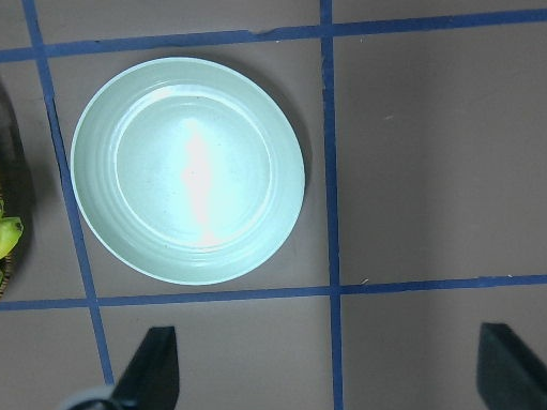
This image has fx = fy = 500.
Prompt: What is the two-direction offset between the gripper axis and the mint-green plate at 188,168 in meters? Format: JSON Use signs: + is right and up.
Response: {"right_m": -0.108, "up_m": 0.018}

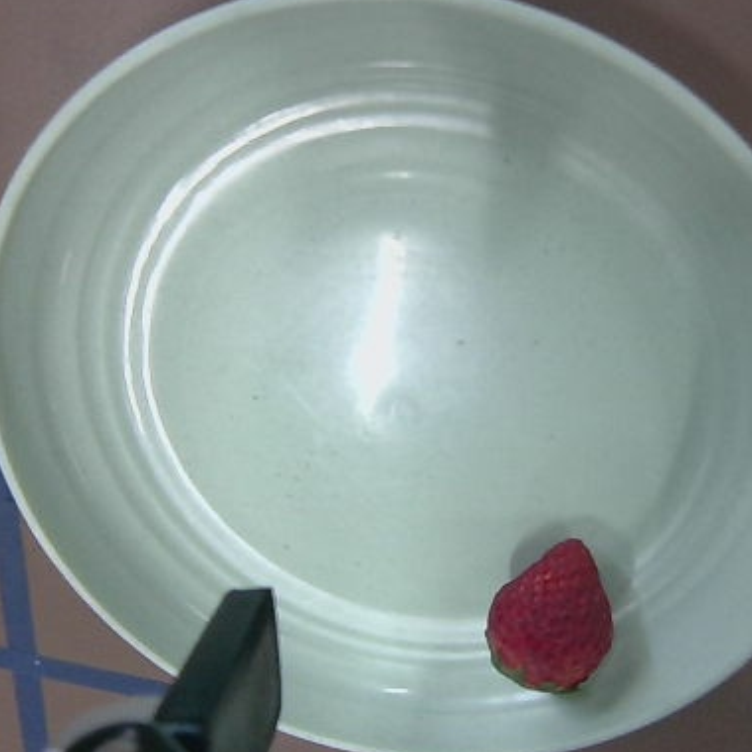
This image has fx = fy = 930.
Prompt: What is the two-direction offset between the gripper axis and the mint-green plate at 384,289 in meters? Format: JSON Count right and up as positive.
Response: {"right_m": -0.036, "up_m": 0.048}

